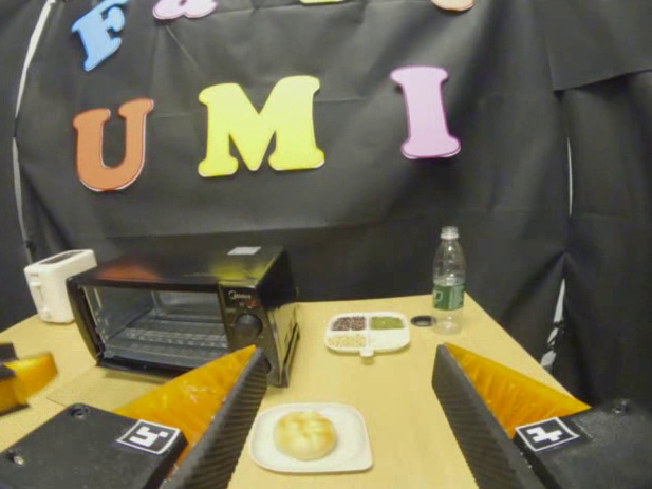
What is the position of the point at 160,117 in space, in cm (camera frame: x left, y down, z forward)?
(50.7, -42.0, 86.2)

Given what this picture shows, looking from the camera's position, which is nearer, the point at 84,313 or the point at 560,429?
the point at 560,429

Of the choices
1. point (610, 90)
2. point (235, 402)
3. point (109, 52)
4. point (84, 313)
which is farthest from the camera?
point (109, 52)

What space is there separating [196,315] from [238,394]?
56.7 cm

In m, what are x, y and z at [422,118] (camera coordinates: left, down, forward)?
(-0.261, -0.388, 0.838)

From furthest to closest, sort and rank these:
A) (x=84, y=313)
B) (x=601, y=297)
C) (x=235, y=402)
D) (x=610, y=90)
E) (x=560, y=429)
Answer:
1. (x=601, y=297)
2. (x=610, y=90)
3. (x=84, y=313)
4. (x=235, y=402)
5. (x=560, y=429)

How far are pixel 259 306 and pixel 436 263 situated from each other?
0.33m

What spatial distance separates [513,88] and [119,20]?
1.37 meters

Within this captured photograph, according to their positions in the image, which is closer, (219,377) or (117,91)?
(219,377)

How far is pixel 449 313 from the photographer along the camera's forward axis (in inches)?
22.57

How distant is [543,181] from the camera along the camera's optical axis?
0.83 meters

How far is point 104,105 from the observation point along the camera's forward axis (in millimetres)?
845

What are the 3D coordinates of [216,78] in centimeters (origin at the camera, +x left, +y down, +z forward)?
(33.9, -55.3, 85.9)

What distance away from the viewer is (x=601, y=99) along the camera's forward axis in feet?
1.93

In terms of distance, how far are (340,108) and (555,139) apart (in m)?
0.66

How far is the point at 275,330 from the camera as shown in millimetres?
458

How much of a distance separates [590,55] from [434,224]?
0.75 m

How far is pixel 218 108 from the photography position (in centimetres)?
87.9

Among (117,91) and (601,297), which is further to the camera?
(117,91)

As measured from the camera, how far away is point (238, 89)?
2.854ft

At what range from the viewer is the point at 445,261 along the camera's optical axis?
0.56 m

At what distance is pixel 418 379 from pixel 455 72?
893 mm

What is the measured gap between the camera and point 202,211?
92.0 centimetres
